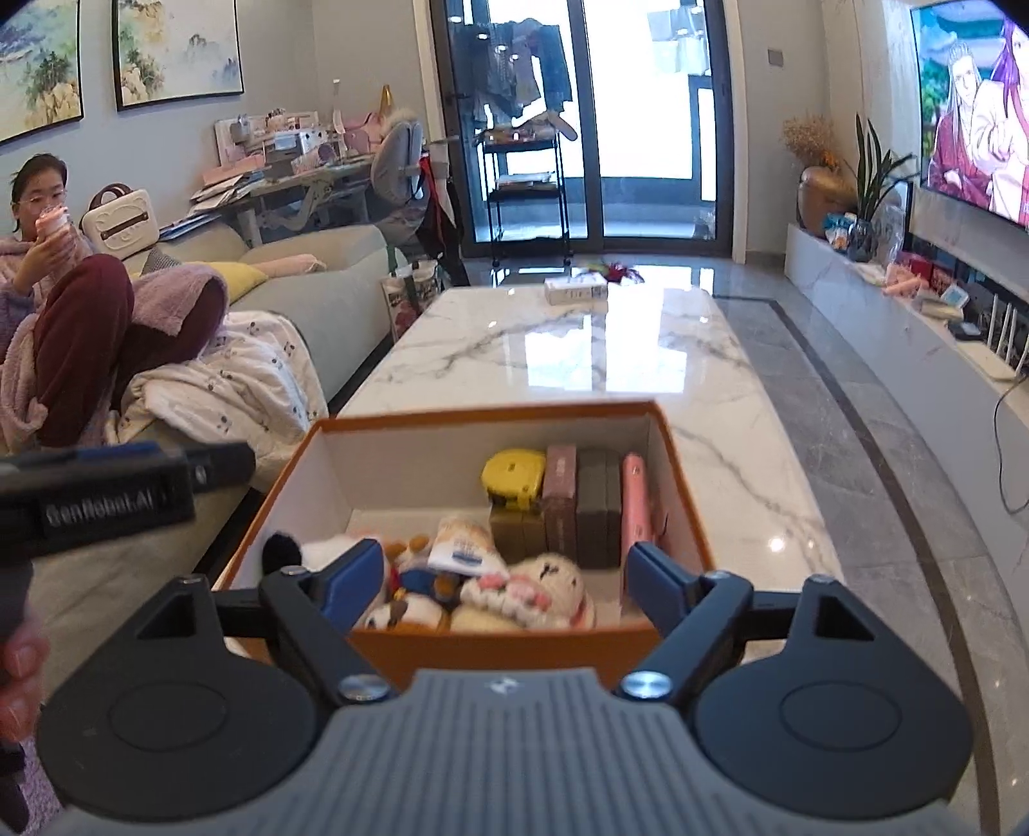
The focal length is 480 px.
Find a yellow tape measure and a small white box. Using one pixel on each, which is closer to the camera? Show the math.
Yellow tape measure: at (514, 475), depth ≈ 37.1 cm
Small white box: at (575, 289), depth ≈ 89.3 cm
Compare the depths: 37.1 < 89.3
Closer: yellow tape measure
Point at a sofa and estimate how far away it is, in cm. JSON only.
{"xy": [309, 289], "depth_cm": 126.9}
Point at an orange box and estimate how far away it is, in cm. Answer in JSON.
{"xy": [666, 451], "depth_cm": 34.5}
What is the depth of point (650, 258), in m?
2.587
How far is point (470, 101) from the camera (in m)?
2.463
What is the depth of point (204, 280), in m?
0.782
